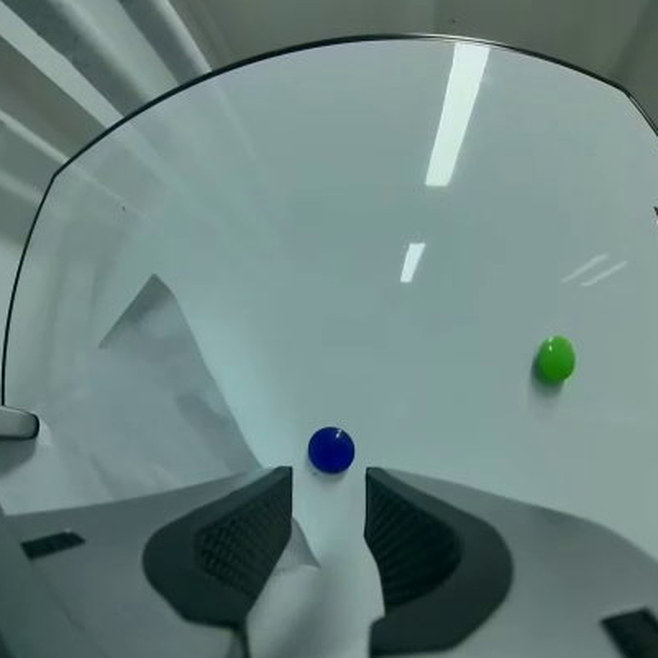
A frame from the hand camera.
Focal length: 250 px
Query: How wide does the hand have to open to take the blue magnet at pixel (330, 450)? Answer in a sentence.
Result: The span of the blue magnet at pixel (330, 450) from edge to edge is 1.1 inches.
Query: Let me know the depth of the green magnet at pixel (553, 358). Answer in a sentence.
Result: Measured from the camera, the green magnet at pixel (553, 358) is 5.1 inches away.
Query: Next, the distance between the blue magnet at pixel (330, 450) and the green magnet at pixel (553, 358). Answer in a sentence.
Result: The real-world distance between the blue magnet at pixel (330, 450) and the green magnet at pixel (553, 358) is approximately 6.3 inches.
